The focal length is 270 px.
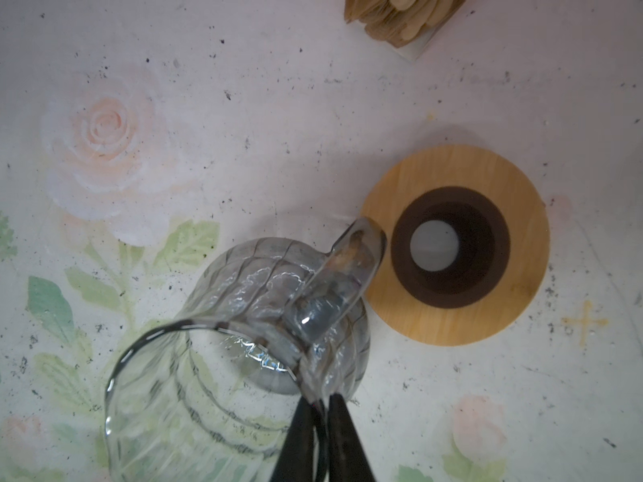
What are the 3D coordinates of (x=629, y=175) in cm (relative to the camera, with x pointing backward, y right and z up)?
(-16.0, 17.9, 3.5)

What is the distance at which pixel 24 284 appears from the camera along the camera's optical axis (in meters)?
0.20

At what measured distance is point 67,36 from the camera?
0.615 ft

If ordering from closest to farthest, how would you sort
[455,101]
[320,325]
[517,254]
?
[320,325] → [517,254] → [455,101]

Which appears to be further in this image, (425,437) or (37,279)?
(37,279)

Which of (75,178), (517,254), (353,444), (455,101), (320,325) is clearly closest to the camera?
(353,444)

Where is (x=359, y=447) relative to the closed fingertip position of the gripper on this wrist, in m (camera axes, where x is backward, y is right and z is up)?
(0.027, 0.011, 0.007)

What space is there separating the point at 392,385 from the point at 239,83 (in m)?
0.21

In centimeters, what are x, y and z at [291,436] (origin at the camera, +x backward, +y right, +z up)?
(-6.8, -0.8, -4.8)

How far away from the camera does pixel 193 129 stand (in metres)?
0.18

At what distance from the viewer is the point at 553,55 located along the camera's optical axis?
161mm

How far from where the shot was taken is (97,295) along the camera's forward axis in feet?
0.63

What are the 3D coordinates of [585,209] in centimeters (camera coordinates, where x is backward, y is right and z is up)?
(-16.3, 15.7, 1.7)

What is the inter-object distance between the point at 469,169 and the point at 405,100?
0.193 feet

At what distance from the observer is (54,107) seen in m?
0.19

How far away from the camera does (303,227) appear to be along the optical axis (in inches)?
6.98

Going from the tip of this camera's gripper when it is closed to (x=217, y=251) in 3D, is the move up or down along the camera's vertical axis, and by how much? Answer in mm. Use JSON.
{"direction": "up", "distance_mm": 48}

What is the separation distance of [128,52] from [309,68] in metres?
0.12

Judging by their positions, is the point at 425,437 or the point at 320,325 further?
the point at 425,437

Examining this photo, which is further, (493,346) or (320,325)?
(493,346)

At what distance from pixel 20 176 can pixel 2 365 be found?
0.447 ft

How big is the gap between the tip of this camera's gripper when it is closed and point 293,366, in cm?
2.1

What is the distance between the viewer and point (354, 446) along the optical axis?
65 mm

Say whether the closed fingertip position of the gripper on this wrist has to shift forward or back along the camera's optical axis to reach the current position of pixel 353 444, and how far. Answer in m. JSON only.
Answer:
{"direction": "back", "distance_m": 0.026}

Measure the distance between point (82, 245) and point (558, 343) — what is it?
0.33 metres

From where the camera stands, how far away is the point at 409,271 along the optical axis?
5.88 inches

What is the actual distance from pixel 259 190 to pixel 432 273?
121 mm
